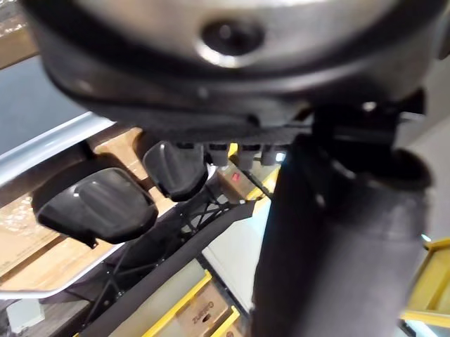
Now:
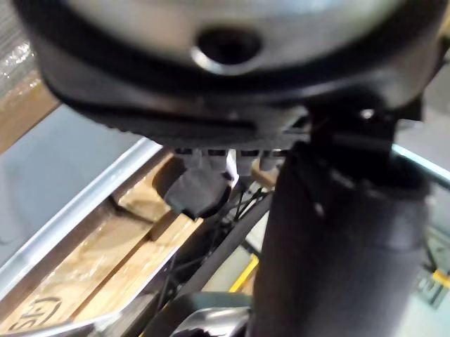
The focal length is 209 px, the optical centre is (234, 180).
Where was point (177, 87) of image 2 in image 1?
moved
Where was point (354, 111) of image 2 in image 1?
on the gripper
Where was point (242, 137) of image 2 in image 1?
on the gripper
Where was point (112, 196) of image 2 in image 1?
[86, 143]
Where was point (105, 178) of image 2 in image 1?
[81, 119]
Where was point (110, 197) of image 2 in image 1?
[81, 143]
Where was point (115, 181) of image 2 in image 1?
[93, 123]
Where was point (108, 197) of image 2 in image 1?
[79, 142]
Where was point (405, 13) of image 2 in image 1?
on the gripper
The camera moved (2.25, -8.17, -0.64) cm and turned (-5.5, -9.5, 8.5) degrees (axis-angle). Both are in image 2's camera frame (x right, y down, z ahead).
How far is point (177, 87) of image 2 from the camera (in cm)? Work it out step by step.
Same point in image 1: it moved, so can't triangulate
Estimated depth ~ 4.5 cm
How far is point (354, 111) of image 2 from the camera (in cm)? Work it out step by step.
Same point in image 1: it moves with the camera, so can't triangulate
Estimated depth ~ 5.1 cm
